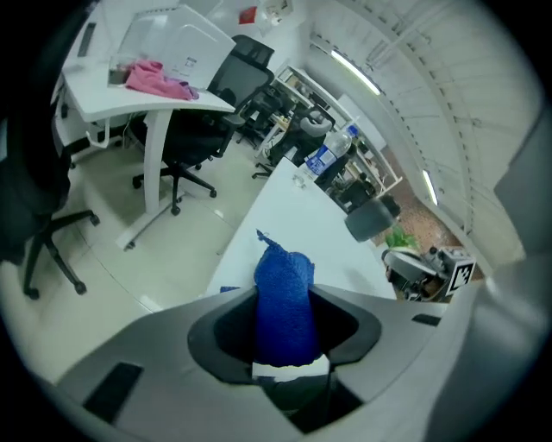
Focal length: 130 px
Prompt: What's the straight distance from the spot at pixel (314, 147) over to the spot at pixel (337, 307) (centimeters)?
Response: 157.7

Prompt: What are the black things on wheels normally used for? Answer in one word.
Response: Sitting

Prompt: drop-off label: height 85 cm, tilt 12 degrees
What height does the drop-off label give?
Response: 85 cm

Prompt: At what distance from the camera does the bunched blue cloth at (284, 302) appear (centimeters)?
Response: 8.1

Prompt: Using depth, how far is the bunched blue cloth at (284, 302) from the spot at pixel (203, 276) (centimeters)?
Response: 77.5

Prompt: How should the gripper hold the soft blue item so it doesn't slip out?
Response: Grip it firmly around its thick bunched middle and lift it slowly.

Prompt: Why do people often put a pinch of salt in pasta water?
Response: To season the pasta

Prompt: Find out if the spot at pixel (204, 272) is farther than 100 cm from the camera
Response: no

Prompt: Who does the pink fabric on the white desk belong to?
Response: I can't tell from the photo who owns it.

